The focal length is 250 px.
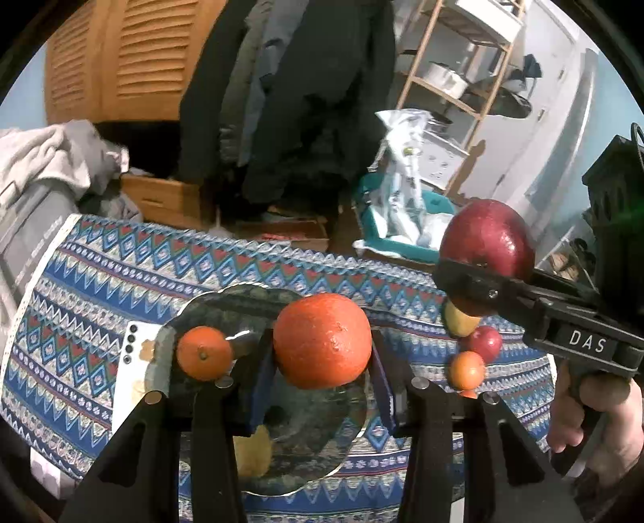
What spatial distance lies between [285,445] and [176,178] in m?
0.76

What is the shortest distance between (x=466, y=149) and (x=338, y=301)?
0.85m

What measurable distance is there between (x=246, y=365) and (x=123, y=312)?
0.30 m

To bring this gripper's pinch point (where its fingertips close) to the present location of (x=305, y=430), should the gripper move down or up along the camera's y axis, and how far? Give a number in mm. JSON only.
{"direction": "down", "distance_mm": 151}

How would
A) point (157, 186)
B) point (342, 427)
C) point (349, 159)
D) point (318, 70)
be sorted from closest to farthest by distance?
point (342, 427), point (318, 70), point (349, 159), point (157, 186)

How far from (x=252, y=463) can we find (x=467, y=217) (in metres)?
0.26

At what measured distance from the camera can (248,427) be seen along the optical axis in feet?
0.21

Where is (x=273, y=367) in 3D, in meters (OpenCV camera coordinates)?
(-0.020, 0.040, 0.097)

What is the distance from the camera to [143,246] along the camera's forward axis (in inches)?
12.09

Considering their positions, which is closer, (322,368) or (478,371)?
(322,368)

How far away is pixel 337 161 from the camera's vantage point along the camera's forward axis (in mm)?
558

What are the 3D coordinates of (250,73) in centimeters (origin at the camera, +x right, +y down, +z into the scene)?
(-13.3, -37.8, 34.4)

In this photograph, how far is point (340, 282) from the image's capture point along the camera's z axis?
0.38m

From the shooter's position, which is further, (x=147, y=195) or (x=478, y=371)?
(x=147, y=195)

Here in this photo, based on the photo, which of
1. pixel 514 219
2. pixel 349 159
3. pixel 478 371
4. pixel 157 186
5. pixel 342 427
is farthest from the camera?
pixel 157 186

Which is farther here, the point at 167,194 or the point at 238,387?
the point at 167,194

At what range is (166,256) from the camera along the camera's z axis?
1.032 ft

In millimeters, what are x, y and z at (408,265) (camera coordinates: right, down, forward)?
(215, -15, 578)

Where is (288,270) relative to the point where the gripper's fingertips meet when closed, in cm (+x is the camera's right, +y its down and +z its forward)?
(-4.7, -3.6, 23.8)

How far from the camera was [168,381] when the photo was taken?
228 millimetres

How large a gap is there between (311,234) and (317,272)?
1.347 ft

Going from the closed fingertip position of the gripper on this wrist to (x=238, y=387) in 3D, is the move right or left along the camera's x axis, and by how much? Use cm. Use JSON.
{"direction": "left", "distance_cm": 2.8}

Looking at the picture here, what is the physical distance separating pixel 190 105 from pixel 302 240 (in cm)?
48.9

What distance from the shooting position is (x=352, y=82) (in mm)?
403

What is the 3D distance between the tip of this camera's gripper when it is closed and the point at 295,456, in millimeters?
201

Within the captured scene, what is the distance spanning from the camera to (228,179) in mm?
557

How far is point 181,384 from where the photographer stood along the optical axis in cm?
23.5
